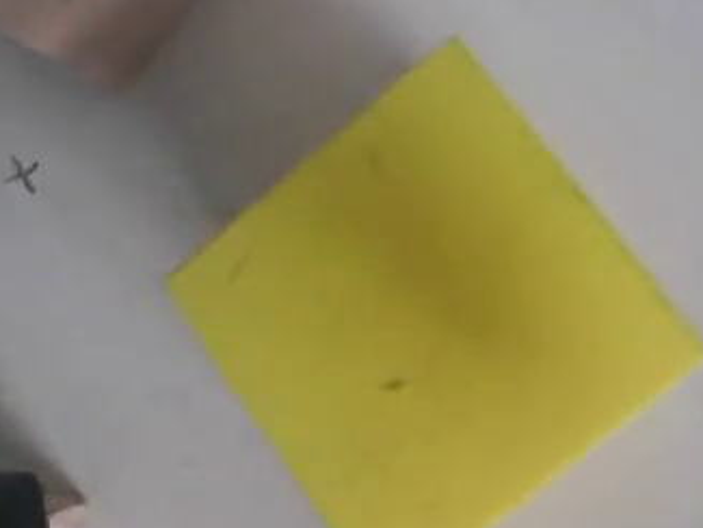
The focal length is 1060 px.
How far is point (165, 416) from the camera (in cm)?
23.0
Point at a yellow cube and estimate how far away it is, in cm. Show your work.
Position in the image: (433, 323)
Edges: (302, 162), (548, 477)
Size in the image = √((548 − 302)² + (477 − 162)²) = 400 px
True size ≈ 6.0 cm
Distance = focal length × true size ÷ size in the image = 1060 × 6.0 ÷ 400 = 15.9 cm
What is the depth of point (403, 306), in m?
0.161
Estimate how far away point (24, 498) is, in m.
0.110
